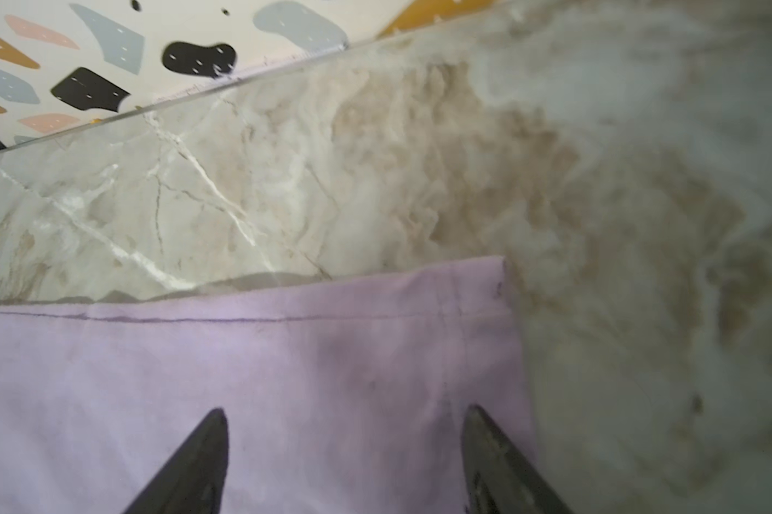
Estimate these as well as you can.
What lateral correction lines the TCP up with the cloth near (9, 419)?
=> Left 16.7 cm.
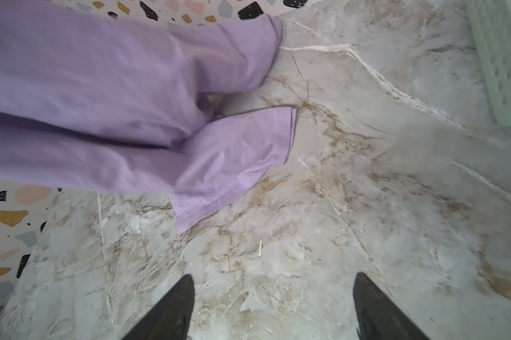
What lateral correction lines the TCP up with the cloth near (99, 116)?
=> Left 17.3 cm.
